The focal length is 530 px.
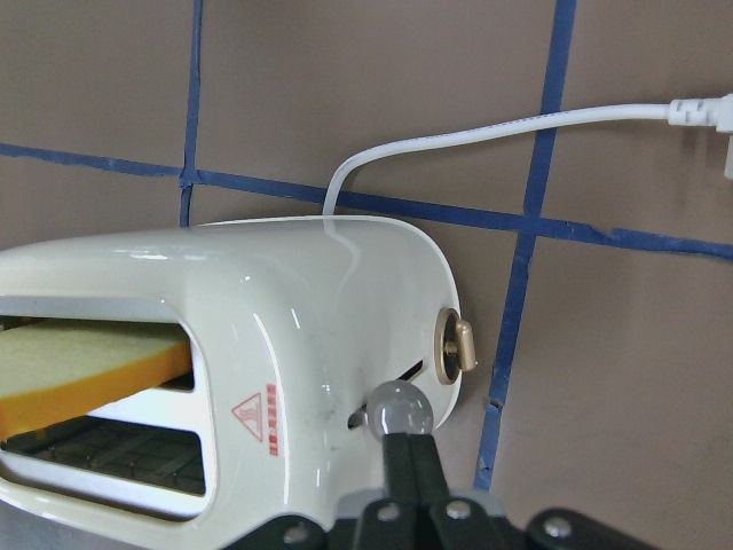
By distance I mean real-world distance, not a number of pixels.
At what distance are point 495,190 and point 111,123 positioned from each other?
302mm

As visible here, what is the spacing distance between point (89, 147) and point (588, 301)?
15.22 inches

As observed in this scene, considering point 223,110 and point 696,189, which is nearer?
point 696,189

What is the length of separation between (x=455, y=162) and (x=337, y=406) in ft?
0.577

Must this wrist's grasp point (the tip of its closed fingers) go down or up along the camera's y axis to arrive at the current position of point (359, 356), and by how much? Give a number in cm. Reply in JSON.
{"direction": "up", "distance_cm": 2.9}

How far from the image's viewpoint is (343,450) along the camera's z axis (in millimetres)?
179

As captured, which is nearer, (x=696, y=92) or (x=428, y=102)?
(x=696, y=92)

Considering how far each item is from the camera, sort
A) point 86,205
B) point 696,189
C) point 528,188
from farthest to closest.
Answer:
1. point 86,205
2. point 528,188
3. point 696,189

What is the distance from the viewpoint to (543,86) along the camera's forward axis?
0.916 feet

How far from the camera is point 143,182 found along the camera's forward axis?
40.2 cm

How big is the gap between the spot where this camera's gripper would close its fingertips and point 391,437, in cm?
1.5

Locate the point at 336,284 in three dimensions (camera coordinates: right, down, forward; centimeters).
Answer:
(-1.4, 0.5, 19.9)

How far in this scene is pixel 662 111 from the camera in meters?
0.250

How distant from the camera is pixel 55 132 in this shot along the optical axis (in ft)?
1.433

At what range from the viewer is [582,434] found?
0.292 metres

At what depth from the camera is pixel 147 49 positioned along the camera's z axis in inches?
15.21

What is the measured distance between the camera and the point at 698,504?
0.892 ft

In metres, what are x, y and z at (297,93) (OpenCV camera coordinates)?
(-0.049, -0.114, 0.340)

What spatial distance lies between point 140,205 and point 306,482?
0.304 meters

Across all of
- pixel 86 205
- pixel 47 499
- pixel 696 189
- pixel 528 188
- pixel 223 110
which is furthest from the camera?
pixel 86 205

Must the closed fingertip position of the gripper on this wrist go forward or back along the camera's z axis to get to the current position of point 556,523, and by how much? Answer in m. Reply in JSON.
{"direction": "back", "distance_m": 0.055}

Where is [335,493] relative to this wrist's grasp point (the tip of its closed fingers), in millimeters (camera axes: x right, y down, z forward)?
(-24, 15, 20)

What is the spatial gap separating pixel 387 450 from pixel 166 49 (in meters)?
0.348

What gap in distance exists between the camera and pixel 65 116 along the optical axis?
429mm

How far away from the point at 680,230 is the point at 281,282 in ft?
0.661

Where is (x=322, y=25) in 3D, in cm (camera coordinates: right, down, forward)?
(-3.2, -15.2, 32.7)

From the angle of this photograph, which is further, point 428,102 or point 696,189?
point 428,102
